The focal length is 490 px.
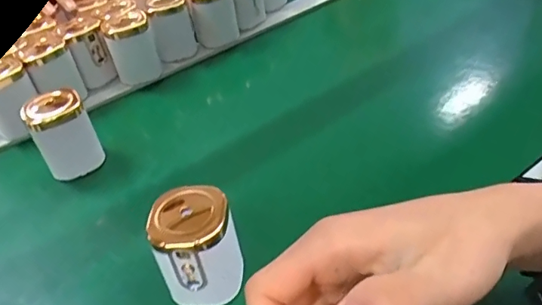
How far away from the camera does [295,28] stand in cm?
70.8

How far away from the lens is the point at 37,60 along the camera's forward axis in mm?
543

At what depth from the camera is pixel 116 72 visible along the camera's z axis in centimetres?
60.6

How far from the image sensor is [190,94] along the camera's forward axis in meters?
0.671

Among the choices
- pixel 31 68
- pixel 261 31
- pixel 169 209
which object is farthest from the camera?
pixel 261 31

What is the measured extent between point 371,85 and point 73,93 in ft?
1.069

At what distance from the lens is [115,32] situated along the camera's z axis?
1.857 ft

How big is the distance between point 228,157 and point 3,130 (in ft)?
0.851

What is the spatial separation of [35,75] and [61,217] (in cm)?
18.6

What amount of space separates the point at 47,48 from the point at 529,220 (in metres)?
0.522

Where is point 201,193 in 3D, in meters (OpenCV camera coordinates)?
(-0.049, 0.029, 0.340)

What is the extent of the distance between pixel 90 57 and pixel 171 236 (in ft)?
1.163

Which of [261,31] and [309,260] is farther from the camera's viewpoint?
[261,31]

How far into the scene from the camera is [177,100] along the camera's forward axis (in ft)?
2.169

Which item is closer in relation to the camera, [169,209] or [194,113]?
[169,209]

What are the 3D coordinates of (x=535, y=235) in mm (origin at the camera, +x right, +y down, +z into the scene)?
(125, 39, 229)

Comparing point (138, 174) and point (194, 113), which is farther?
point (194, 113)

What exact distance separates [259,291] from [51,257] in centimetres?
27.2

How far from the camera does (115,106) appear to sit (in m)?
0.615

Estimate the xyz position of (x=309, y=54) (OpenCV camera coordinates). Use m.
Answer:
(0.061, -0.152, 0.758)

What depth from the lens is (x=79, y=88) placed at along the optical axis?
0.589 metres

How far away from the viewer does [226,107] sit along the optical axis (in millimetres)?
720

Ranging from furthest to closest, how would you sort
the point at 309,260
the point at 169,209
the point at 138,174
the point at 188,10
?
the point at 188,10, the point at 138,174, the point at 169,209, the point at 309,260
